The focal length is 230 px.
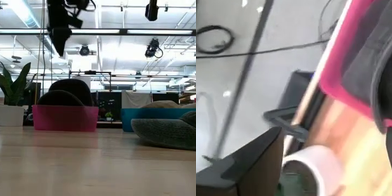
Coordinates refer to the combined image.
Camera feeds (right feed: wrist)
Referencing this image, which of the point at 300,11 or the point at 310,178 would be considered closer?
the point at 310,178

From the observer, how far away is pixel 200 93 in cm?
207.1

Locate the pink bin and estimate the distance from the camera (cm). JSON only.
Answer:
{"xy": [336, 69], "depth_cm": 33.4}

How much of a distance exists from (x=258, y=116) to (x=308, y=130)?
4.219 ft

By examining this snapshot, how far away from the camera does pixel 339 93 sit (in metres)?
0.33

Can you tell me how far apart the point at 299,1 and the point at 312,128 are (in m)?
1.18

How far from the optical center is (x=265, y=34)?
1.58 meters

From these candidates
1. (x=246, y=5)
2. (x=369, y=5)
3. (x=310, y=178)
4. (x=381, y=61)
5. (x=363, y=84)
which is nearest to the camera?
(x=381, y=61)

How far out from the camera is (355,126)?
0.37 m

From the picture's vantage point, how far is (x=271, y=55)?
1.57 m

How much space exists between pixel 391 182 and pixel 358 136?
0.09m

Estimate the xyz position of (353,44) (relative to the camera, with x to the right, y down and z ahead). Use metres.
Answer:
(0.085, -0.075, 0.314)

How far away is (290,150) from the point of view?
0.43 meters

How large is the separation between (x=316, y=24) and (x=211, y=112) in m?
1.20

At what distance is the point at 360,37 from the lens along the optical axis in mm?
305

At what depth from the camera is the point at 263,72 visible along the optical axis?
1.62 metres

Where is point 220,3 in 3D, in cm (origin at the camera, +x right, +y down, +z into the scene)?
(-57.3, -73.9, 183.9)

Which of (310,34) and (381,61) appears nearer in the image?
(381,61)
